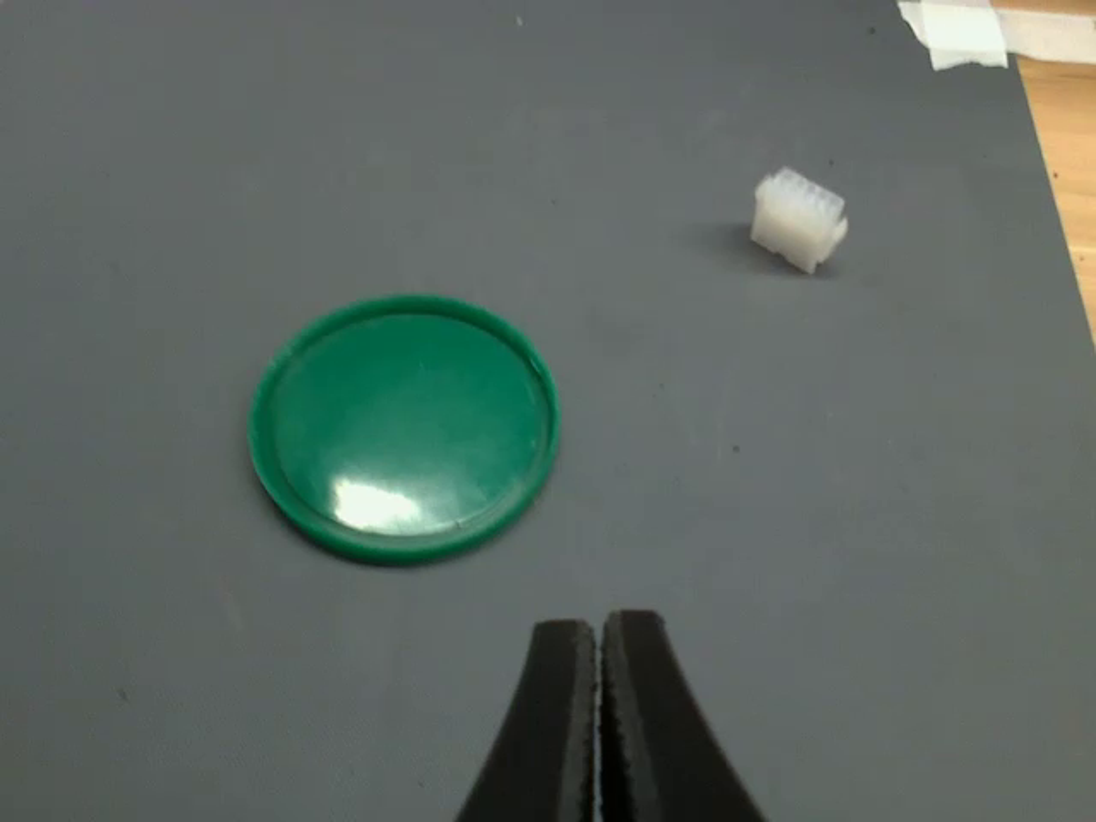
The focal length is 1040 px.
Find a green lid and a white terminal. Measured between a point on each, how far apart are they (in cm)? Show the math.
Green lid: pixel (405, 427), depth ≈ 29.8 cm
White terminal: pixel (800, 226), depth ≈ 33.1 cm
Gap in the image plane ≈ 13.7 cm
Depth gap = 33.1 - 29.8 = 3.3 cm
Distance = √(gap in the image plane² + depth gap²) = √(13.7² + 3.3²) = 14.1 cm
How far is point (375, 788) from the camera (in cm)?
24.5
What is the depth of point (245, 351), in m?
0.319
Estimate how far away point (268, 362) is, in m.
0.315
